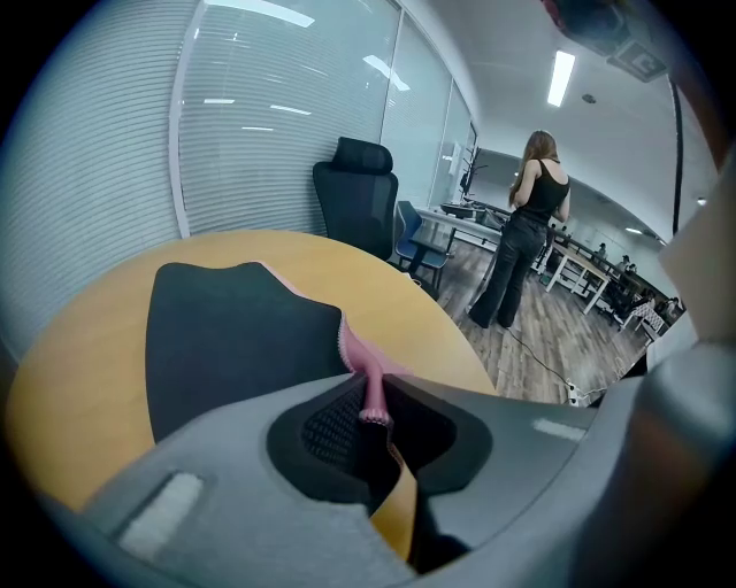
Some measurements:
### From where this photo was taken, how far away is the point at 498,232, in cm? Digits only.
126.6

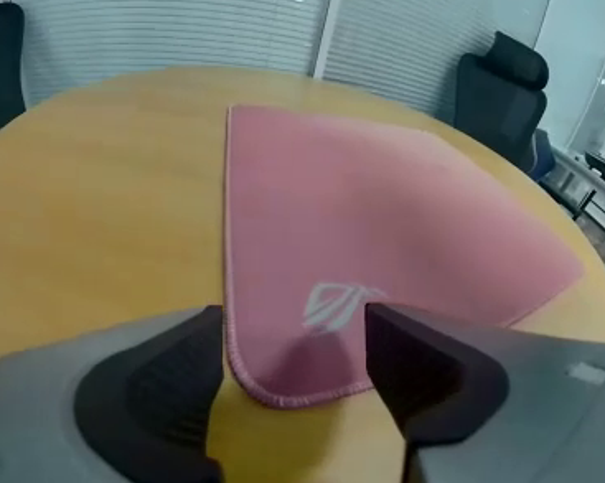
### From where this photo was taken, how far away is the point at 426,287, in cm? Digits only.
17.4

